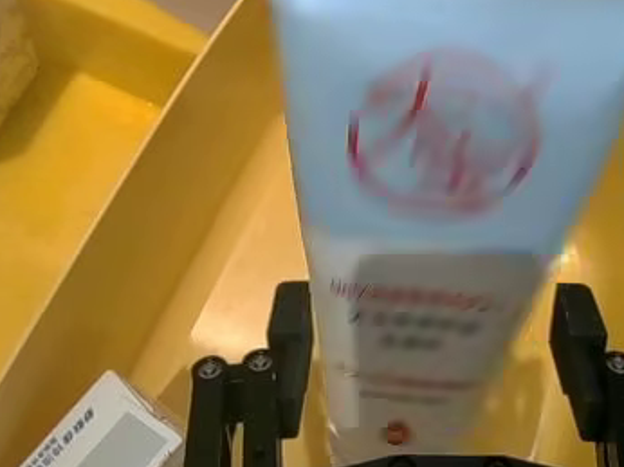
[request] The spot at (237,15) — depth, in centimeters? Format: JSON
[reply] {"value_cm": 24.3}
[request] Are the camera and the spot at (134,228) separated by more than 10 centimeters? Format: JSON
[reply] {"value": true}
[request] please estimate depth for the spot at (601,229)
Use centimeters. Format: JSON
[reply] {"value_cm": 33.1}
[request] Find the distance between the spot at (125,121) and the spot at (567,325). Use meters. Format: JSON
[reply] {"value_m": 0.251}
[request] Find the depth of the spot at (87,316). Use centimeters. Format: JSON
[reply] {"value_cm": 24.2}
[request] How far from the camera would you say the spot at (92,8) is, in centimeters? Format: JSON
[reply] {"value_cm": 28.8}
